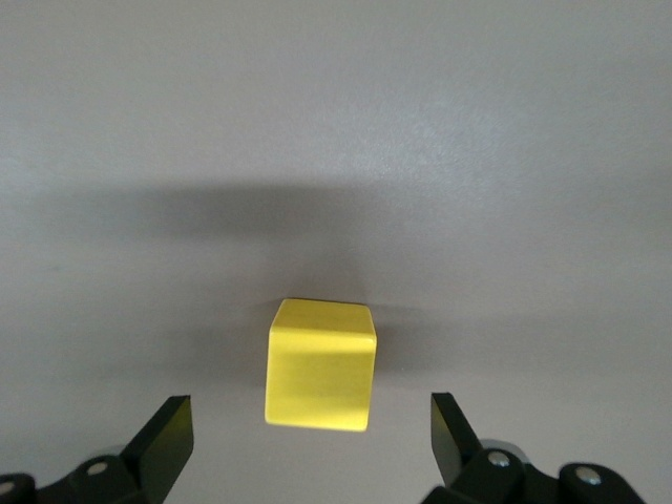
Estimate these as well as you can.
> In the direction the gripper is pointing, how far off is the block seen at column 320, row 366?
About 2.9 centimetres, forward only.
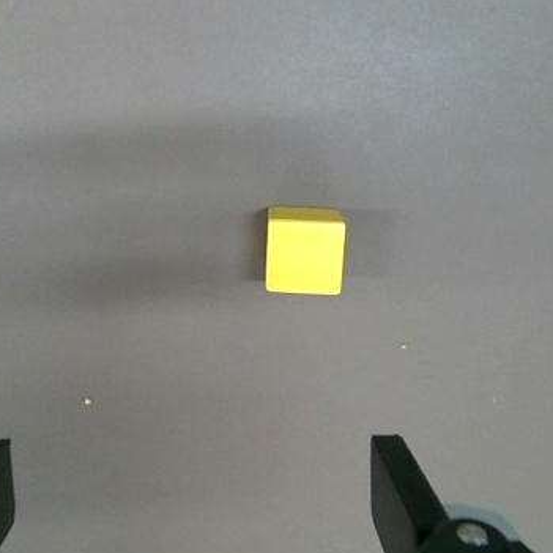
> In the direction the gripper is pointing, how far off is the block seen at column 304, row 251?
About 23.8 centimetres, forward only.
